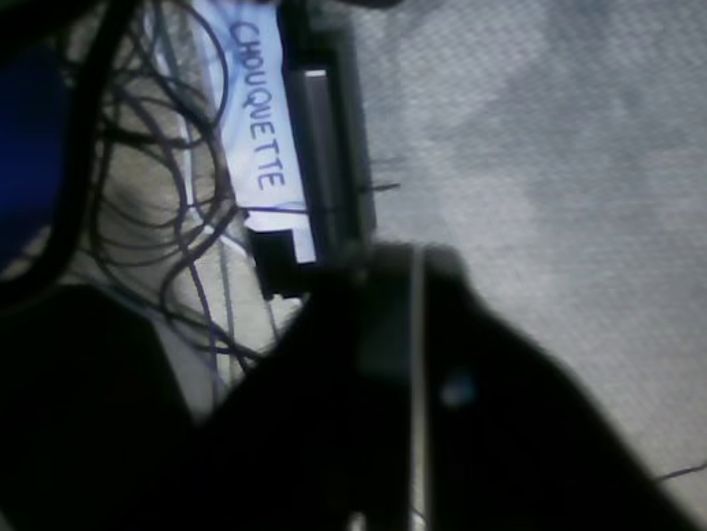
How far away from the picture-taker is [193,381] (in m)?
0.818

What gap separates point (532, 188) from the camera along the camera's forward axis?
698mm

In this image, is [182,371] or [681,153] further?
[182,371]

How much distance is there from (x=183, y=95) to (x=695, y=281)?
0.513 m

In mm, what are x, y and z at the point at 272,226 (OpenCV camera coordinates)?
(-71, -33, 685)

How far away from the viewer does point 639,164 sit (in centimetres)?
67.9

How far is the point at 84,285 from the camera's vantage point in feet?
2.545

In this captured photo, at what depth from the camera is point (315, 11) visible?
0.639m

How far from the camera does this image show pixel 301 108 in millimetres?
627

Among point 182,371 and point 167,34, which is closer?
point 167,34

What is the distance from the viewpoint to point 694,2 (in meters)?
0.613

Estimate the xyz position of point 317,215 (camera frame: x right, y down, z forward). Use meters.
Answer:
(-0.030, -0.042, 0.671)

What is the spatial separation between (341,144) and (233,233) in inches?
5.87

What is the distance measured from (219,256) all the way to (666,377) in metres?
0.490

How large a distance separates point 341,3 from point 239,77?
102 millimetres

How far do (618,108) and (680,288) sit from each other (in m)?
0.202

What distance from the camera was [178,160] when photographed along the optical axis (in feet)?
2.283

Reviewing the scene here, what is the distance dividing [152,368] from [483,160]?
41.3cm

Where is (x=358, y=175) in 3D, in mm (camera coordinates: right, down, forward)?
(6, -77, 677)

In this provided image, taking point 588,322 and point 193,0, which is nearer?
point 193,0

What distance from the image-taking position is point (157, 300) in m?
0.773
